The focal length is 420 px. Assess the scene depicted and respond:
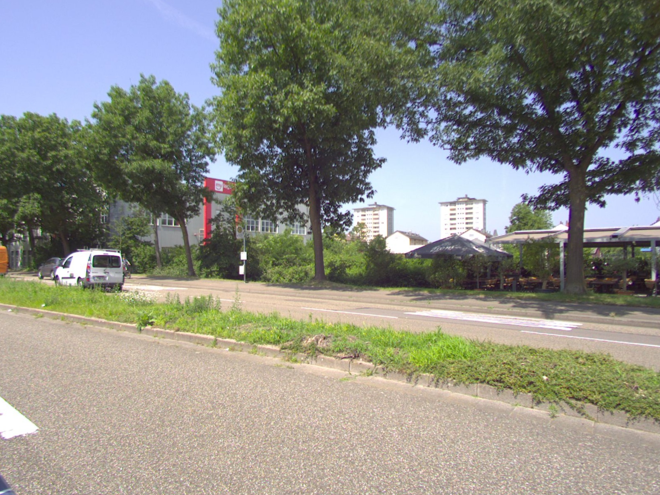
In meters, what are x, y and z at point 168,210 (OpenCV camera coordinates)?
(-11.07, -2.47, 28.09)

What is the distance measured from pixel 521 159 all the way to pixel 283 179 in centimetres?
1130

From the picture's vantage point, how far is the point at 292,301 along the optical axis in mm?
16402

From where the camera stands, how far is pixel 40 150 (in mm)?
39870

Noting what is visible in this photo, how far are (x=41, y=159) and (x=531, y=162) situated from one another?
45332 mm

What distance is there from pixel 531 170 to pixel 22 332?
1790 cm

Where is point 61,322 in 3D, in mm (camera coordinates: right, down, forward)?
(-5993, 1620, 8983)

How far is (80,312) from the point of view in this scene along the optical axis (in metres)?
9.29

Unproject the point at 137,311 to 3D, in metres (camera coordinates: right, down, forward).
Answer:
(-4.27, 1.39, 9.07)

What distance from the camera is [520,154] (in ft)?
52.1

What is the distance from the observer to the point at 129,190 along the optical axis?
29.8 m

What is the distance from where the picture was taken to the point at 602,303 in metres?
13.9

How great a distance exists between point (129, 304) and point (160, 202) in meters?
19.7

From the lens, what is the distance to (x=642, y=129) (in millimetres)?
13800

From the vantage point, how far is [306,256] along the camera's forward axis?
147 ft

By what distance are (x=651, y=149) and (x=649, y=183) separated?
3.90ft

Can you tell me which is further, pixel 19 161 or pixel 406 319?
pixel 19 161

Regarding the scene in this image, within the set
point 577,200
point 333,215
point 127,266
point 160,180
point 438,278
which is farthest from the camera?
point 160,180

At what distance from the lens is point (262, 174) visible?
845 inches

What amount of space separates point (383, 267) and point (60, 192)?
36868mm

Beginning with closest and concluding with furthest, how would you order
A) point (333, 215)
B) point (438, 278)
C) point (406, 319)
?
point (406, 319), point (438, 278), point (333, 215)

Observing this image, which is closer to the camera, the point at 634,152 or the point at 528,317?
the point at 528,317
